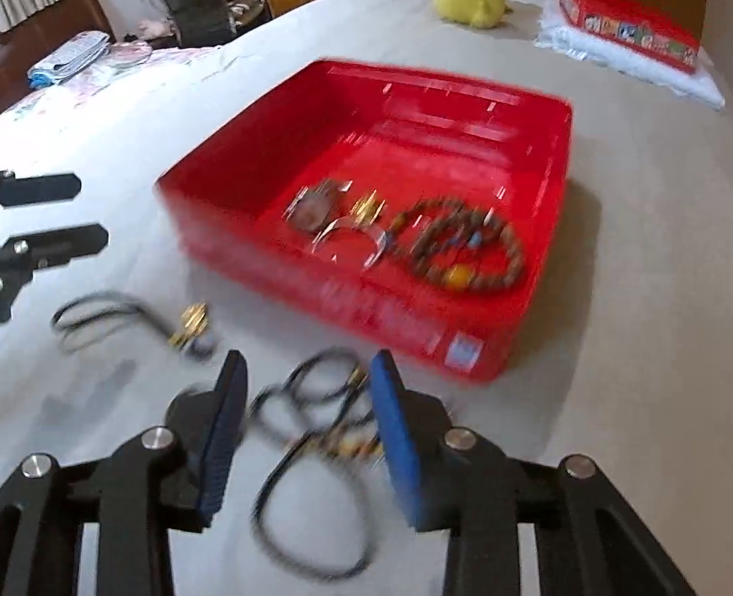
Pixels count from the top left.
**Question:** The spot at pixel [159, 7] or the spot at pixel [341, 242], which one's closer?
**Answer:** Comparing how far the spot at pixel [341, 242] and the spot at pixel [159, 7] are from the camera, the nearer is the spot at pixel [341, 242].

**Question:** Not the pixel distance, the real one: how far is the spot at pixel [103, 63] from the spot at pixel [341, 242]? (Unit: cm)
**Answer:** Measured point to point, the spot at pixel [103, 63] and the spot at pixel [341, 242] are 226 cm apart.

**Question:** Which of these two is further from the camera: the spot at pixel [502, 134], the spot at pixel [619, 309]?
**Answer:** Of the spot at pixel [502, 134] and the spot at pixel [619, 309], the more distant from the viewpoint is the spot at pixel [502, 134].

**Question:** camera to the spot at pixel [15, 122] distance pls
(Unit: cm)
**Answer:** The spot at pixel [15, 122] appears at a camera distance of 131 cm.

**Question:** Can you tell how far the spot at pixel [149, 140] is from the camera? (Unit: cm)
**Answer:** In camera coordinates, the spot at pixel [149, 140] has a depth of 42 cm.

